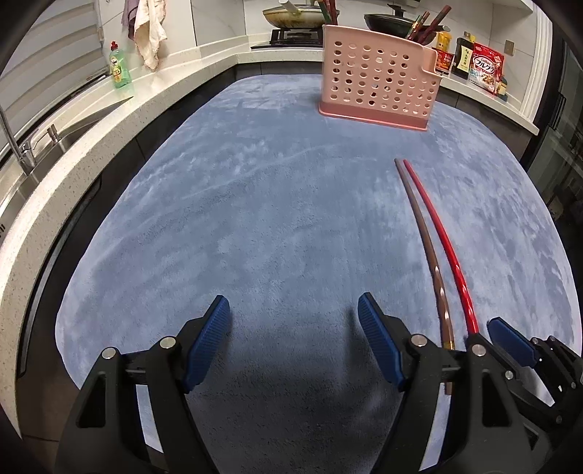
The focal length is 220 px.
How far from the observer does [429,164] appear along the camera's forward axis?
0.770ft

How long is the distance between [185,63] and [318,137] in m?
0.69

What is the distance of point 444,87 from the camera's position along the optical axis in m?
0.52

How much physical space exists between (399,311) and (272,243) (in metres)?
0.10

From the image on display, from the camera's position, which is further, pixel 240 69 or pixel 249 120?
pixel 240 69

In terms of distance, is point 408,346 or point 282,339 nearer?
point 408,346

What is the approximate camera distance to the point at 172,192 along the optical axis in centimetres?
20.4

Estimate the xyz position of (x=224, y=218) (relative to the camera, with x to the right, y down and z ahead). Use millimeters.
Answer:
(-57, -15, 181)

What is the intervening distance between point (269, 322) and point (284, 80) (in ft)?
1.69

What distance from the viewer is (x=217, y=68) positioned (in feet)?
1.51

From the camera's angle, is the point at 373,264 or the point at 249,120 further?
the point at 249,120

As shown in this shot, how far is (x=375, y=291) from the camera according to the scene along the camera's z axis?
5.65 inches

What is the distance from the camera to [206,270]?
153 mm

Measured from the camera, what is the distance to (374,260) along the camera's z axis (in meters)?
0.16

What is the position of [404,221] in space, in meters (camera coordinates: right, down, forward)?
(0.098, -0.014, 0.179)

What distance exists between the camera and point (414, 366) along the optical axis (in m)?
0.06

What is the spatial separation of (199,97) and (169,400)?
56.4 centimetres

